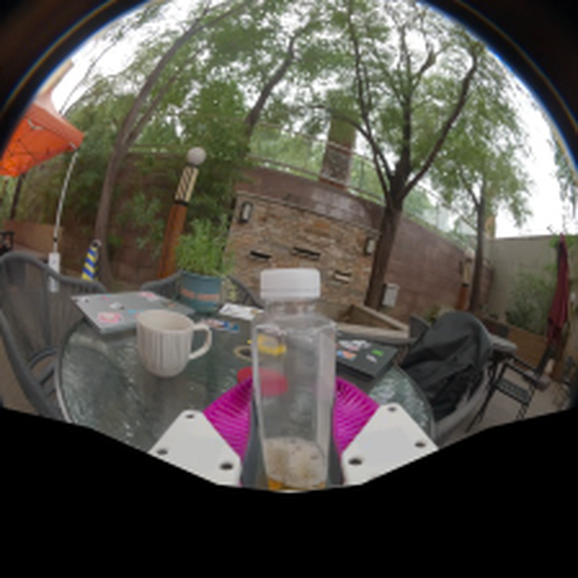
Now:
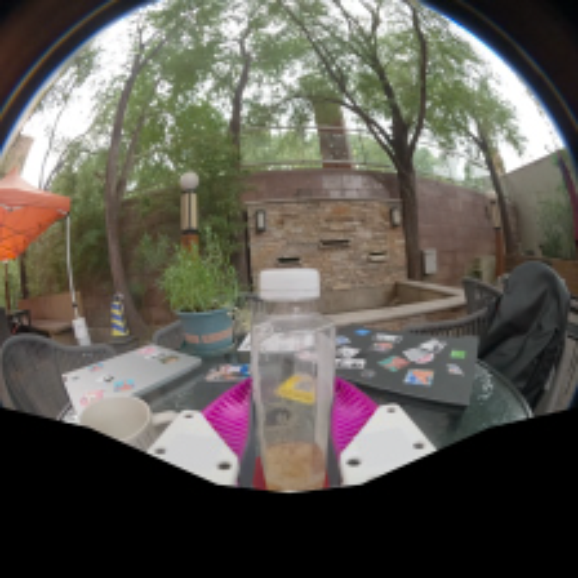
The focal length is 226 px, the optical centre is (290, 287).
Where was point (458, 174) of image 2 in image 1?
[445, 225]
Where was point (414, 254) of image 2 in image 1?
[376, 284]
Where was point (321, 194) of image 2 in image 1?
[308, 205]
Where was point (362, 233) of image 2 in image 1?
[334, 251]
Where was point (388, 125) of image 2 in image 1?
[394, 161]
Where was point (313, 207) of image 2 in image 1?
[297, 214]
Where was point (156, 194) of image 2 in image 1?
[160, 157]
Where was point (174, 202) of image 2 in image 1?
[175, 170]
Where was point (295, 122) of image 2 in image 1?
[307, 130]
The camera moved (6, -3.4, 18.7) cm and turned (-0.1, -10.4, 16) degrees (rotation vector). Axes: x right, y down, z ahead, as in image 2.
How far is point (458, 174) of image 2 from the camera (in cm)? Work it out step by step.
Match in image 1: (445, 225)
Lens distortion: too large to triangulate
Depth by eye ≈ 335.4 cm
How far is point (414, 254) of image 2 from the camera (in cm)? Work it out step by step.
Match in image 1: (376, 284)
Lens distortion: too large to triangulate
Depth by eye ≈ 334.7 cm
